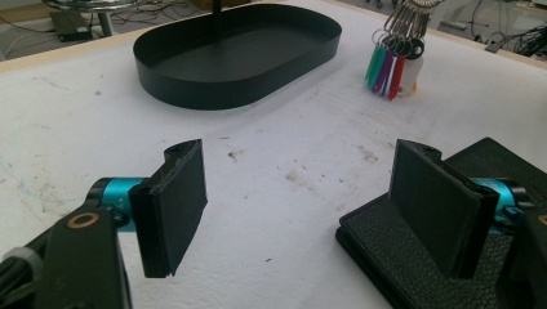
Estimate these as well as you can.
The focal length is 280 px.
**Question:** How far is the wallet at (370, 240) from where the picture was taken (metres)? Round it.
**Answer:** It's about 0.16 m away.

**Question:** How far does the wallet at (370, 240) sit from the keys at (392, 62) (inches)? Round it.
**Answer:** Around 9 in, point to point.

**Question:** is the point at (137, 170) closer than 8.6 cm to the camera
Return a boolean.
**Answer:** False

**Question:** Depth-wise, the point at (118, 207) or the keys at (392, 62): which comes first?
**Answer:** The point at (118, 207) is in front.

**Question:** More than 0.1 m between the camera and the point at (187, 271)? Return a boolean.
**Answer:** True

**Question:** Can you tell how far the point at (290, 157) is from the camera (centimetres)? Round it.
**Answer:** 23 cm or so.

